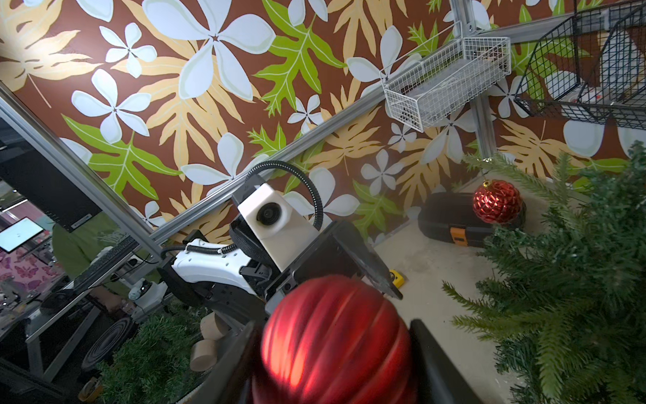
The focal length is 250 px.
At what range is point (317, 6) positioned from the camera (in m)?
0.575

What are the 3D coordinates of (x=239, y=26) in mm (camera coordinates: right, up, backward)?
(-189, 371, -555)

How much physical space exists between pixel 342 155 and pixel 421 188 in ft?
1.064

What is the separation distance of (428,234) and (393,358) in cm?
71.7

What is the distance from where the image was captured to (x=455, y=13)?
65.0 centimetres

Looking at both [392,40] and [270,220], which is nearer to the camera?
[270,220]

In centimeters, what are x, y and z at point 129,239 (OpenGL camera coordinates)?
(-63.0, -11.4, -82.9)

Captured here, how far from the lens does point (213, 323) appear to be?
2.678ft

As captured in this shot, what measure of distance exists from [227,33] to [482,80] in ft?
1.984

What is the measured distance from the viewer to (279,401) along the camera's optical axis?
7.0 centimetres

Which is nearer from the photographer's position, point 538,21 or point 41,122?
point 538,21

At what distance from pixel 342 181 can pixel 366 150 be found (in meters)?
0.115

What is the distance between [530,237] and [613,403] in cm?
16.1

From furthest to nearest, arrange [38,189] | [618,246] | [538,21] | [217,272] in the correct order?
[38,189], [538,21], [217,272], [618,246]

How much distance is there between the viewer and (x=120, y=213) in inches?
24.79

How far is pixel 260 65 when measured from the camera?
0.595 metres

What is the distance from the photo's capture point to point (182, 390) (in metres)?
0.755

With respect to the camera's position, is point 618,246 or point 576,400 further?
point 576,400

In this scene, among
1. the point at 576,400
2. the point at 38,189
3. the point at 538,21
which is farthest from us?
the point at 38,189

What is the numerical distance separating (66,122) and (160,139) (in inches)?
7.07

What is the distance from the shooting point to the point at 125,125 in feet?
1.907

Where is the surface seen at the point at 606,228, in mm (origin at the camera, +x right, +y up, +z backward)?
(235, -21, -197)

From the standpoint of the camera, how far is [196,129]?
0.617 meters
